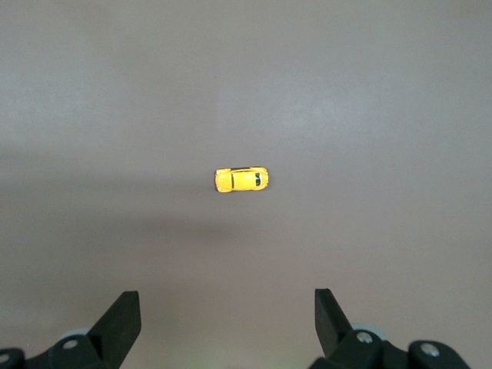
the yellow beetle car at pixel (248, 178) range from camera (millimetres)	576
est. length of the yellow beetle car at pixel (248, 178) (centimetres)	10.2
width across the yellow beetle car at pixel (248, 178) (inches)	1.7
